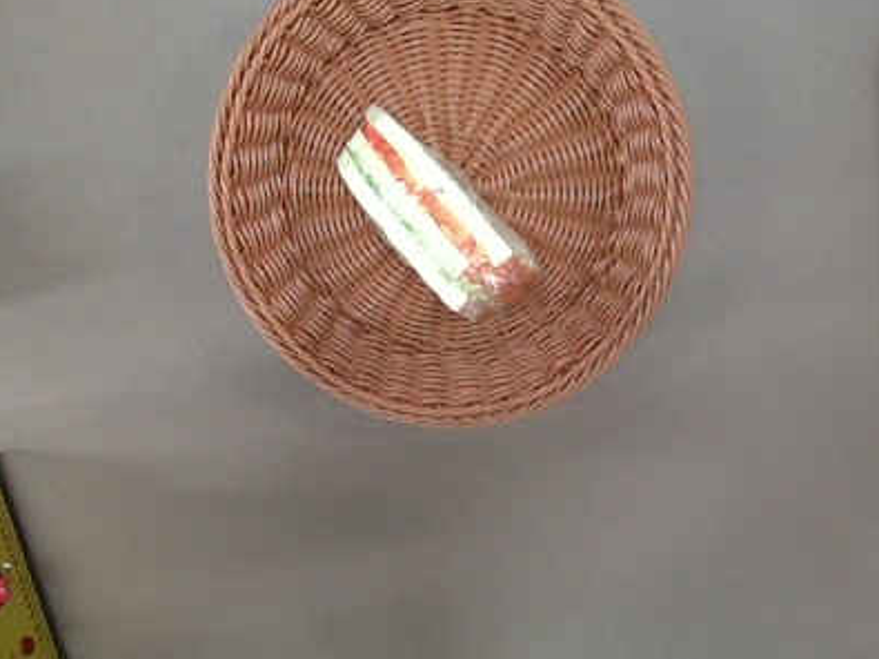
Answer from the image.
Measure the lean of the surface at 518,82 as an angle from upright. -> 84°
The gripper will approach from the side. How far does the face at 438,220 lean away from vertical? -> 46°
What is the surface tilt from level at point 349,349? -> 57°
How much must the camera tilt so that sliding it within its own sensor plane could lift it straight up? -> 77°
